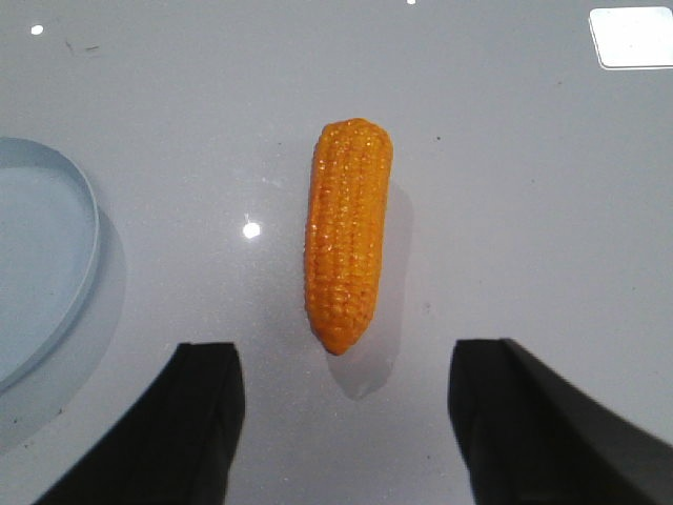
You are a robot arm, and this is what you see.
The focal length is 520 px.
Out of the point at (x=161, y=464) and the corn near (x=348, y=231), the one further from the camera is the corn near (x=348, y=231).
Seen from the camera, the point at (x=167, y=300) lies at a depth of 12 inches.
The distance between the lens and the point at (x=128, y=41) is 16 inches.
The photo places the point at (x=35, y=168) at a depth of 14 inches.
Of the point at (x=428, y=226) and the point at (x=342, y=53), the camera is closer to the point at (x=428, y=226).
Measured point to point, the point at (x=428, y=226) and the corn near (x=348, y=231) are 3 inches apart.
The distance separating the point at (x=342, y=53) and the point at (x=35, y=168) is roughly 9 inches.
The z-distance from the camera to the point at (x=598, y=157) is 13 inches.
